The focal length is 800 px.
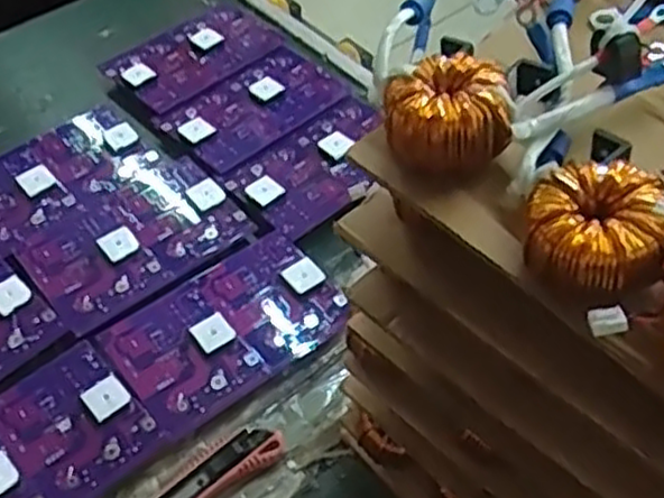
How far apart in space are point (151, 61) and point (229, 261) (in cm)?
33.0

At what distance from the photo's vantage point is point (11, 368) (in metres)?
0.69

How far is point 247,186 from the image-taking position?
2.673 feet

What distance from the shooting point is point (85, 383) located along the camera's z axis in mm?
673

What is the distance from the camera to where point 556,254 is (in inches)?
13.11

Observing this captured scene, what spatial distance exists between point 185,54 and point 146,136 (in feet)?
0.47

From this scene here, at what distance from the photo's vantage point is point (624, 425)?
0.38m

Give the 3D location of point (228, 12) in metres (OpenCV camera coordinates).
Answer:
(-0.131, -0.299, 1.013)

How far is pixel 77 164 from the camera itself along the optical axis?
0.84 meters

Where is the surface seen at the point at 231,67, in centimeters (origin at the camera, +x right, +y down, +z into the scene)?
(-11.8, -21.3, 94.4)

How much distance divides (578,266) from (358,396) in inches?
11.46

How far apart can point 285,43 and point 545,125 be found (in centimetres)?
65.1

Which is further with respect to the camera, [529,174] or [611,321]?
[529,174]

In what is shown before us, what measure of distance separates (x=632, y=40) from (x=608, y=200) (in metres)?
0.08

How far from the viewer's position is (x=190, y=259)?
0.77m

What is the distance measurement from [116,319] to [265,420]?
164 millimetres

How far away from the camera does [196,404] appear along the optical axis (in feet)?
2.18

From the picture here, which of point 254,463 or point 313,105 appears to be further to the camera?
point 313,105

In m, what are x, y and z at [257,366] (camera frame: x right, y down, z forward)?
(-0.064, 0.101, 0.690)

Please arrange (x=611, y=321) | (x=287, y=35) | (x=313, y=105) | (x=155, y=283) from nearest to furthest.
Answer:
1. (x=611, y=321)
2. (x=155, y=283)
3. (x=313, y=105)
4. (x=287, y=35)

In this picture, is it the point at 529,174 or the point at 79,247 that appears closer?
the point at 529,174

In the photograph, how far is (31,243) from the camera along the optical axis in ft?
2.53

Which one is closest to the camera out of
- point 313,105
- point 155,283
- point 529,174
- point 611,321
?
point 611,321
